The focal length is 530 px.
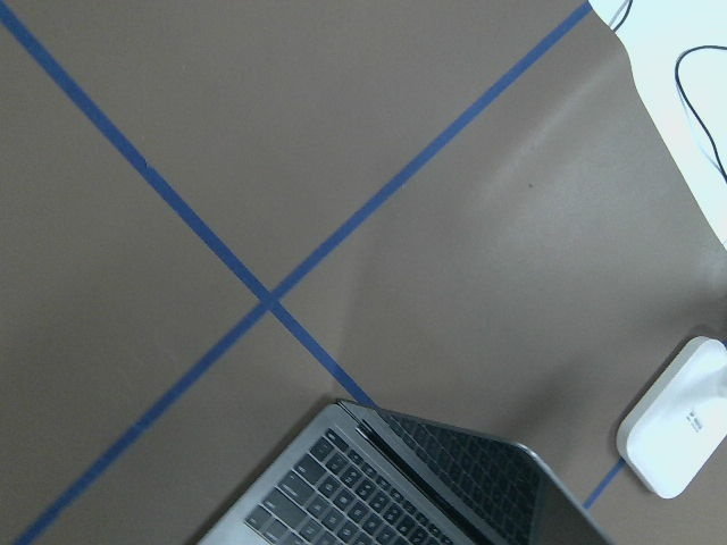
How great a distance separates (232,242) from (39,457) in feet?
0.677

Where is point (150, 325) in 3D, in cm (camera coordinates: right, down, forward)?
(-15.7, 3.7, 38.9)

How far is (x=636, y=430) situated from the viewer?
0.544m

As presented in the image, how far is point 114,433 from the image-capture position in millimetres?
391

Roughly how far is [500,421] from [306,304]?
222mm

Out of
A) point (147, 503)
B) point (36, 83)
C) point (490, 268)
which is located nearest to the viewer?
point (36, 83)

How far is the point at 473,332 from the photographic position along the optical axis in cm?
47.4

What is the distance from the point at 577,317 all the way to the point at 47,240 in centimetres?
45.3

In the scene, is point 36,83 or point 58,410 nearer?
point 36,83

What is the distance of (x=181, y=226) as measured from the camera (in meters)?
0.385

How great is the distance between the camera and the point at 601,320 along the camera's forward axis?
518 mm

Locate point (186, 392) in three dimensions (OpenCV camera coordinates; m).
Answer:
(-0.135, 0.090, 0.402)

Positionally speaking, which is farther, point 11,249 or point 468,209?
point 468,209

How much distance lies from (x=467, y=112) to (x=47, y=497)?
1.442ft

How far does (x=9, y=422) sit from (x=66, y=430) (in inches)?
1.45

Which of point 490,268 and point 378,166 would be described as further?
point 490,268

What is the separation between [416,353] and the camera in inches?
18.04

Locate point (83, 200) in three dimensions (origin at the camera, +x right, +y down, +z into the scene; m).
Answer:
(-0.193, -0.051, 0.363)

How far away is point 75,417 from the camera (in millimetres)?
381

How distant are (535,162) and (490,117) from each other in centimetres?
6.0

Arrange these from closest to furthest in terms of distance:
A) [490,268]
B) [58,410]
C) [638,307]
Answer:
[58,410]
[490,268]
[638,307]

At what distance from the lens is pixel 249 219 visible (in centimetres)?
39.9

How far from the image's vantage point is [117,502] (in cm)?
39.8
